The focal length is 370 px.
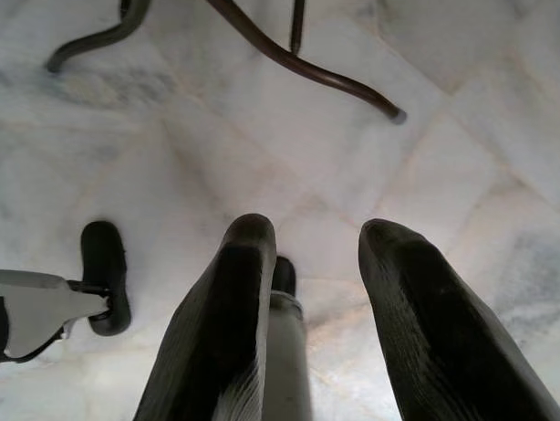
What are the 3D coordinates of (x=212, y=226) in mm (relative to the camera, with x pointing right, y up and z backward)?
(-121, -28, -663)

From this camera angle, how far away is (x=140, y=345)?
66.1 cm

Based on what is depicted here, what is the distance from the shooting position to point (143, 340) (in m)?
0.66

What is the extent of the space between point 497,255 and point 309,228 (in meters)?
0.34

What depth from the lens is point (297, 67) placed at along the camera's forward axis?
0.52 m

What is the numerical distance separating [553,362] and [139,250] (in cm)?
76.4

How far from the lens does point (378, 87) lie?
66.7 cm

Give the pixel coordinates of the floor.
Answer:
(264,125)

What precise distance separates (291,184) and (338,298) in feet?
0.72

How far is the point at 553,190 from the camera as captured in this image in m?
0.66

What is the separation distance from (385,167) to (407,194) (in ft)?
0.20

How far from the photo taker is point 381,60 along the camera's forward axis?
0.67m

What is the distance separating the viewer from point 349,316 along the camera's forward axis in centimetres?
65.4

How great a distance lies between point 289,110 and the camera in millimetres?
666

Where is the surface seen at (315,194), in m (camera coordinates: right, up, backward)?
(0.063, 0.028, -0.662)
